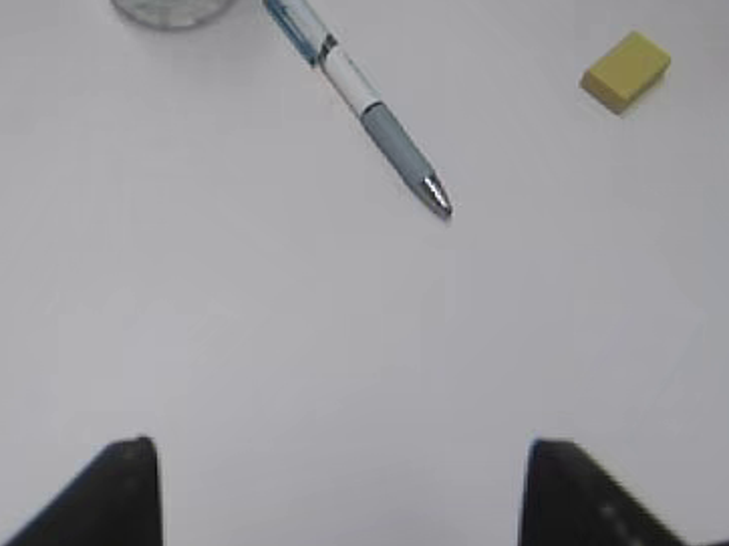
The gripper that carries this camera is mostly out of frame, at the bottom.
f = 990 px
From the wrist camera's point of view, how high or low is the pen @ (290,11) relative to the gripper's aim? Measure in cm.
up: 1.8 cm
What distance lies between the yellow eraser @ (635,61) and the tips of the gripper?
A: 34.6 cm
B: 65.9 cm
A
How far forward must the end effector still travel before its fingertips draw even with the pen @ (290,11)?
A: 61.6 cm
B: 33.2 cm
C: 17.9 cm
B
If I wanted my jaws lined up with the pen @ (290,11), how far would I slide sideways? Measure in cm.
left: 1.6 cm
